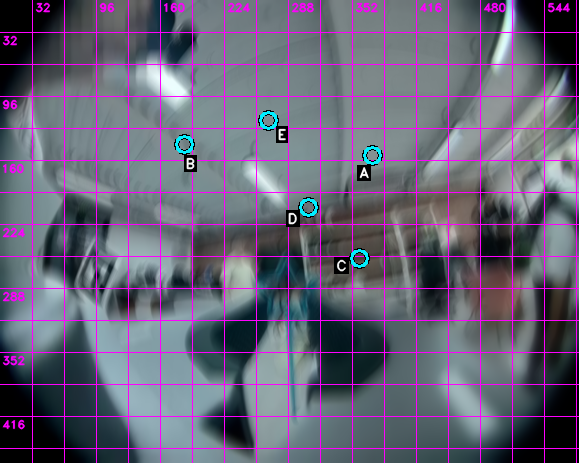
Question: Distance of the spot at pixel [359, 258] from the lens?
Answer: The camera is separated from the spot at pixel [359, 258] by 2.89 metres.

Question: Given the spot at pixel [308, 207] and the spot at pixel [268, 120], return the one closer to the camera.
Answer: Looking at the spot at pixel [308, 207] and the spot at pixel [268, 120], the camera sits closer to the spot at pixel [268, 120].

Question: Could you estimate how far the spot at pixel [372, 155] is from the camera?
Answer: The range from the camera to the spot at pixel [372, 155] is 1.97 metres.

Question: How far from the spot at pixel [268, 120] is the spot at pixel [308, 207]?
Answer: The vector from the spot at pixel [308, 207] to the spot at pixel [268, 120] has a length of 2.48 metres.

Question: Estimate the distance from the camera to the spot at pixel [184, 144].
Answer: Judging by eye, the spot at pixel [184, 144] is 1.31 metres from the camera.

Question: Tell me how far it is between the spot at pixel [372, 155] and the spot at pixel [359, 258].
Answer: Measured in 3D, the distance from the spot at pixel [372, 155] to the spot at pixel [359, 258] is 2.17 metres.

